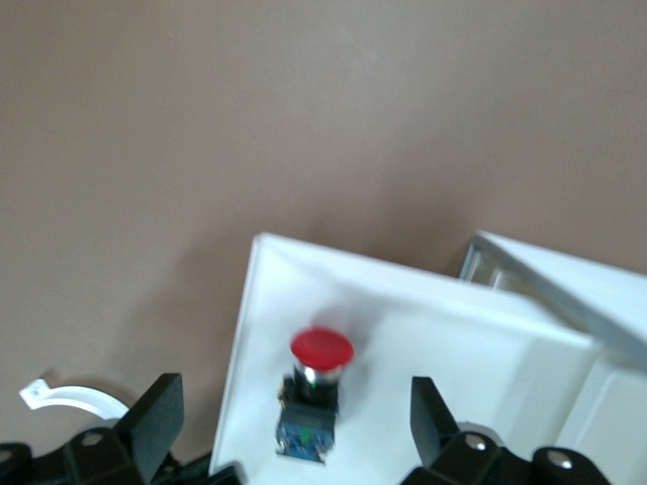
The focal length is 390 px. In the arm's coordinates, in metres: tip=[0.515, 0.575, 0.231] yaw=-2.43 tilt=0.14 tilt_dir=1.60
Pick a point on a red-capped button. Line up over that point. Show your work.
Red-capped button: pixel (321, 349)
Spot straight below the gripper: (319, 308)
Gap right in the picture ≈ 0.003 m
Gap up in the picture ≈ -0.021 m
Picture right, in the arm's axes = (cos(yaw), sin(yaw)) = (cos(-2.43), sin(-2.43)) = (-0.757, -0.653)
Picture up, in the arm's axes = (-sin(yaw), cos(yaw)) = (0.653, -0.757)
Move = gap right · picture right + gap up · picture up = 0.003 · (-0.757, -0.653) + (-0.021) · (0.653, -0.757) = (-0.016, 0.014) m
New position = tip + move = (0.515, 0.575) + (-0.016, 0.014) = (0.499, 0.589) m
Distance to move = √((-0.016)² + 0.014²) = 0.021 m
Lined up before the move (within 0.02 m)? 0.021 ≥ 0.02, so no
